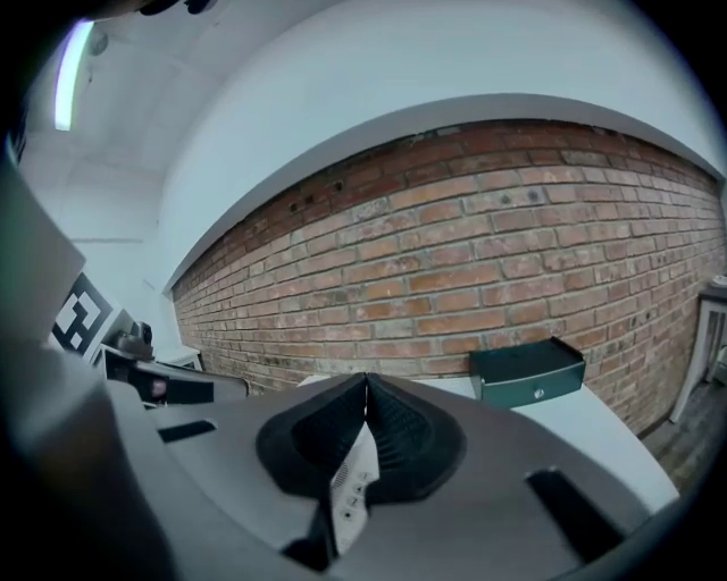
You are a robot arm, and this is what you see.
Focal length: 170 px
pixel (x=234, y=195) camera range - 20.0 inches
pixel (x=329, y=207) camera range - 20.6 inches
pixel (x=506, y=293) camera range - 14.3 inches
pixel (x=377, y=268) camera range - 18.9 inches
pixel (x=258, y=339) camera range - 28.3 inches
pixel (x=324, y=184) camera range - 20.7 inches
